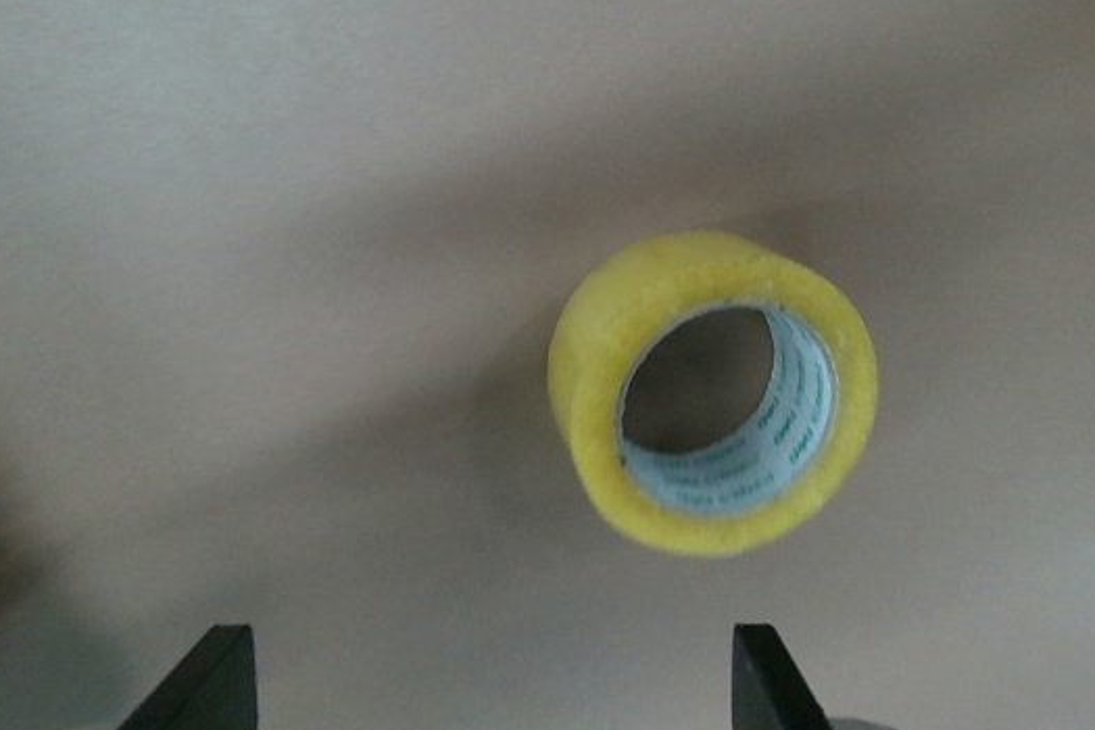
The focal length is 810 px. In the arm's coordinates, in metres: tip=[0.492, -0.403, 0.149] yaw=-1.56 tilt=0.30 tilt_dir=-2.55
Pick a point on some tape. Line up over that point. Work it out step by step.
Tape: pixel (716, 391)
Going straight down, the gripper lands at: (451, 374)
Gap right in the image ≈ 0.104 m
Gap up in the image ≈ -0.015 m
Image right, in the arm's axes = (cos(yaw), sin(yaw)) = (cos(-1.56), sin(-1.56)) = (0.011, -1.000)
Image up, in the arm's axes = (-sin(yaw), cos(yaw)) = (1.000, 0.011)
Move = gap right × image right + gap up × image up = 0.104 × (0.011, -1.000) + (-0.015) × (1.000, 0.011) = (-0.014, -0.104) m
New position = tip + move = (0.492, -0.403) + (-0.014, -0.104) = (0.478, -0.507) m
Length of the move = √((-0.014)² + (-0.104)²) = 0.105 m
Lined up to begin with (within 0.02 m)? 0.105 ≥ 0.02, so no
